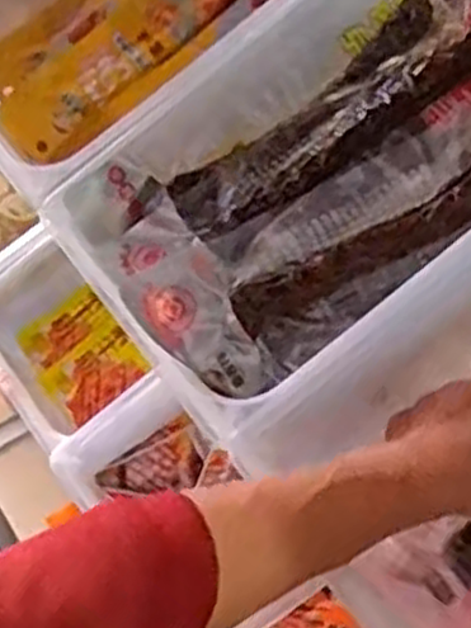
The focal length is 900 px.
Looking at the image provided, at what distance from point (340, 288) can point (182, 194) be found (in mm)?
111

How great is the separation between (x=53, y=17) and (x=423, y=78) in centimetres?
28.5

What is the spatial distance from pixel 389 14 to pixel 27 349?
20.14 inches

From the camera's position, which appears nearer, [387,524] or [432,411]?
[387,524]

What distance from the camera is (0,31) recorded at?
0.662 meters

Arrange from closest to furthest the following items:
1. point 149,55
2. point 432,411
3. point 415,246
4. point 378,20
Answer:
1. point 432,411
2. point 415,246
3. point 378,20
4. point 149,55

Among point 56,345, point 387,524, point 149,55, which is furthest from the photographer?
point 56,345

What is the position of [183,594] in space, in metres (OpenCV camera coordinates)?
(-0.019, 0.101, 0.319)

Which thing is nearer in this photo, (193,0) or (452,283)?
(452,283)

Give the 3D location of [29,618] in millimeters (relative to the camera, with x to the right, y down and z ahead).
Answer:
(-67, 100, 288)

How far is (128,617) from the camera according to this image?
30.7 cm

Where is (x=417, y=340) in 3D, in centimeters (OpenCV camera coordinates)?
(9.7, 1.4, 48.1)

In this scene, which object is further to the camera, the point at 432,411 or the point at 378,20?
the point at 378,20

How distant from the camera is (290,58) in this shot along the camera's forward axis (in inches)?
20.99

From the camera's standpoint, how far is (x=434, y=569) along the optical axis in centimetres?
47.6

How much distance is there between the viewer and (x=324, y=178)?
500 millimetres

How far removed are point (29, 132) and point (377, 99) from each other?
24.0 cm

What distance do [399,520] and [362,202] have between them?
183 mm

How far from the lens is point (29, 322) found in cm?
88.5

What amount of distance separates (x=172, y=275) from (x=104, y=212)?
0.071 meters

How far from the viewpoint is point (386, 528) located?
38.1 centimetres

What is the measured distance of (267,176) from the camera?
0.513 meters

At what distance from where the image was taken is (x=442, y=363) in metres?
0.503
